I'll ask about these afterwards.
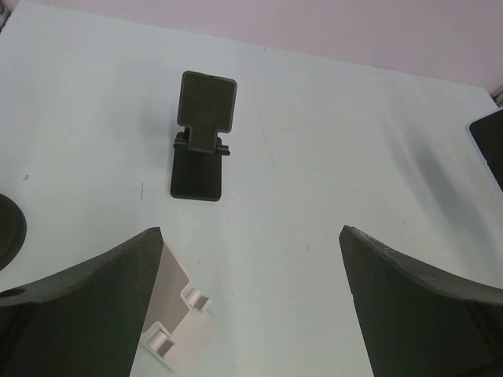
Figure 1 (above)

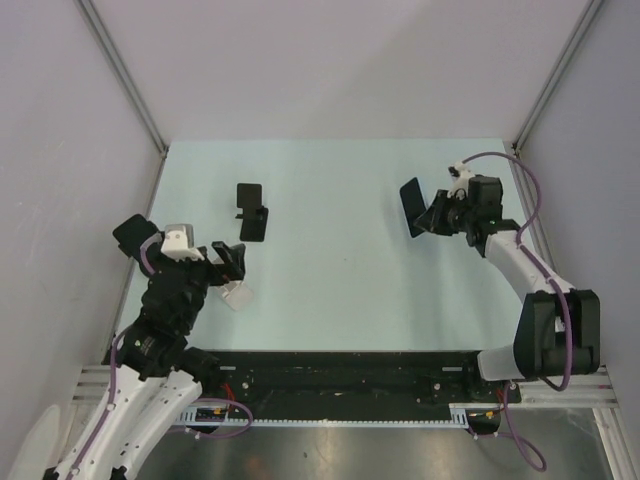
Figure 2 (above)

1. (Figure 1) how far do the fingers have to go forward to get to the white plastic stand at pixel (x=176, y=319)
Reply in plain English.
Along the gripper's pointing direction, the white plastic stand at pixel (x=176, y=319) lies ahead of the fingertips by 0.9 centimeters.
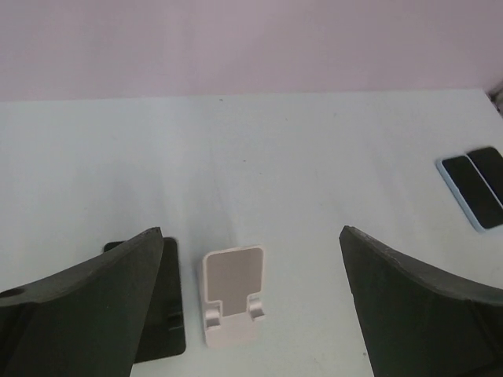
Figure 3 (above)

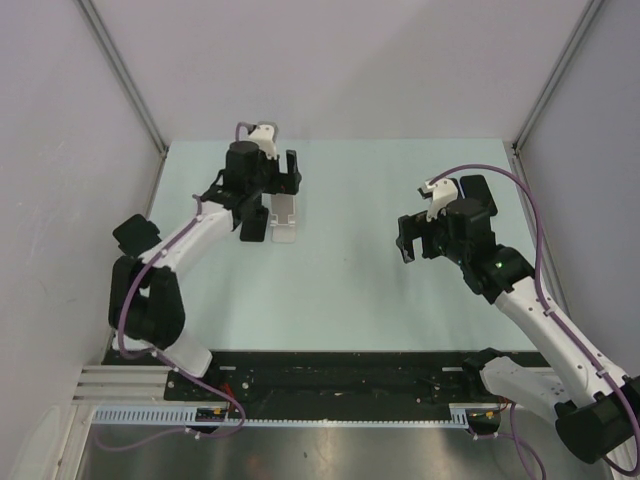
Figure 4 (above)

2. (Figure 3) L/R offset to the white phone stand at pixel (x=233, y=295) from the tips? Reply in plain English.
The sideways correction needed to align the end effector with the white phone stand at pixel (x=233, y=295) is 2.0 centimeters to the left.
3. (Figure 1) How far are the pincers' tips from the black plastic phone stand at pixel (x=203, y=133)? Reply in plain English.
The gap from the gripper tips to the black plastic phone stand at pixel (x=203, y=133) is around 25.9 centimeters.
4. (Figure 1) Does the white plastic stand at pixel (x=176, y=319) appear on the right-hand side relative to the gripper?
No
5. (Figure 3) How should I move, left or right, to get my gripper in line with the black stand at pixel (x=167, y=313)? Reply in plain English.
Compared with the jaws, the black stand at pixel (x=167, y=313) is off to the left.
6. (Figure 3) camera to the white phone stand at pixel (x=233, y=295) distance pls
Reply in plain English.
Along the camera's viewing axis, the white phone stand at pixel (x=233, y=295) is 33.5 centimeters out.
